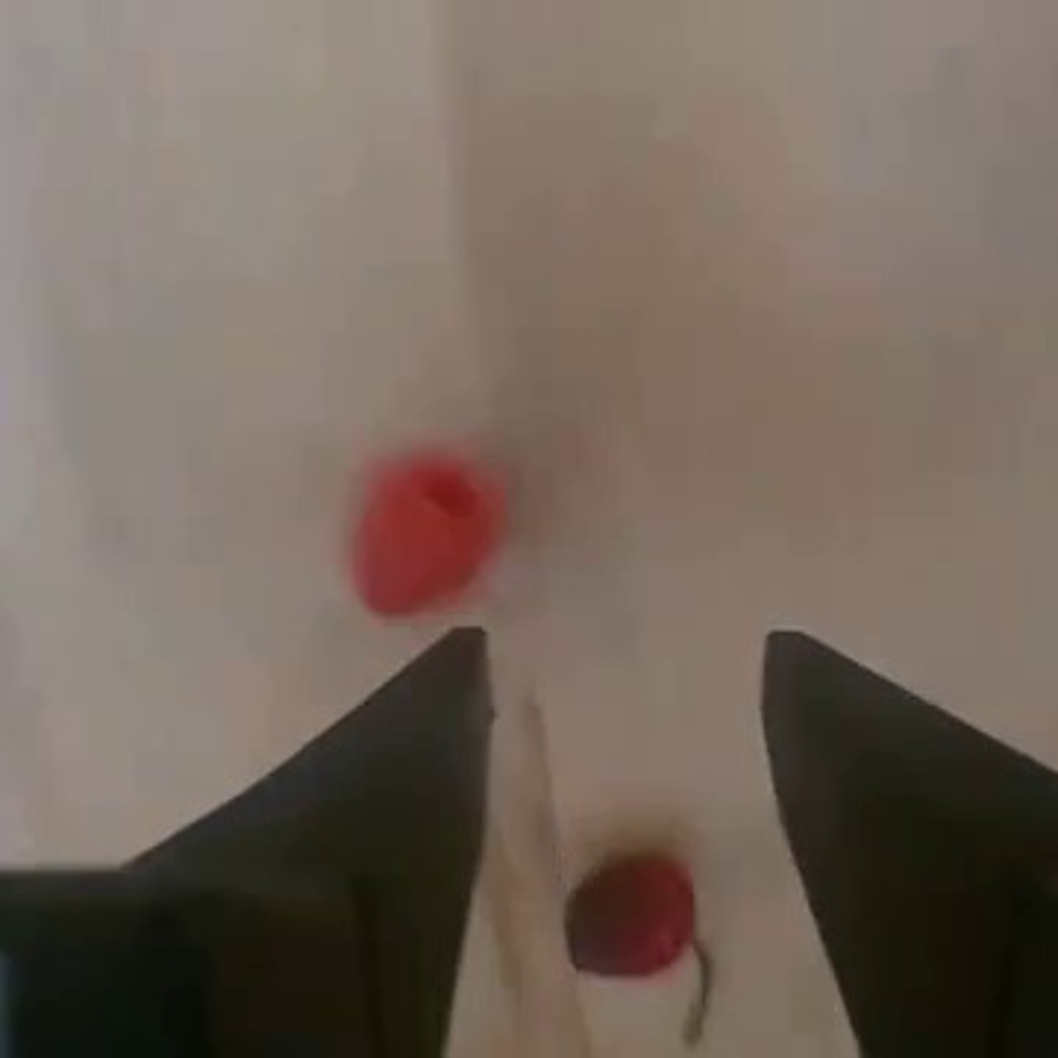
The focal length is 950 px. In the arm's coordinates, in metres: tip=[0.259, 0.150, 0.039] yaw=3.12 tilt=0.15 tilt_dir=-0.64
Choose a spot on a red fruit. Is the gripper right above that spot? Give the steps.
Red fruit: at (424, 542)
Going straight down, the gripper lands at: (652, 560)
Gap right in the image ≈ -0.034 m
Gap up in the image ≈ 0.005 m
Image right, in the arm's axes = (cos(yaw), sin(yaw)) = (cos(3.12), sin(3.12)) = (-1.000, 0.022)
Image up, in the arm's axes = (-sin(yaw), cos(yaw)) = (-0.022, -1.000)
Move = gap right × image right + gap up × image up = -0.034 × (-1.000, 0.022) + 0.005 × (-0.022, -1.000) = (0.034, -0.006) m
Goal = tip + move = (0.259, 0.150) + (0.034, -0.006) = (0.293, 0.144) m
Distance to move = √(0.034² + (-0.006)²) = 0.035 m
Lined up (within 0.02 m)? 0.035 ≥ 0.02, so no
